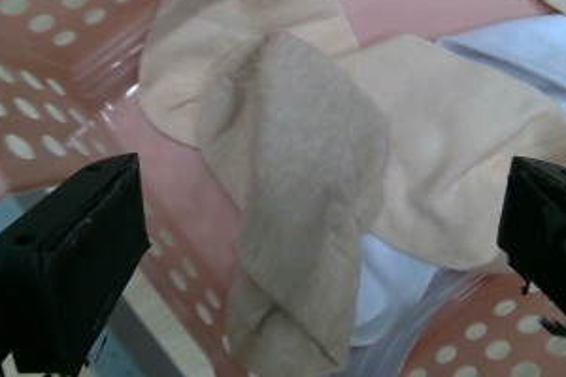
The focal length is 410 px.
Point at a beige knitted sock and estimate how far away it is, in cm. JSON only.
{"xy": [472, 119], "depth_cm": 15.9}
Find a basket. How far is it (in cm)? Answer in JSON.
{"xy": [21, 4], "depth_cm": 13.5}
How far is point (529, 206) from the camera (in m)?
0.086
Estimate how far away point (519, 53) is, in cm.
16.5
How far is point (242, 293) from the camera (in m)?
0.145
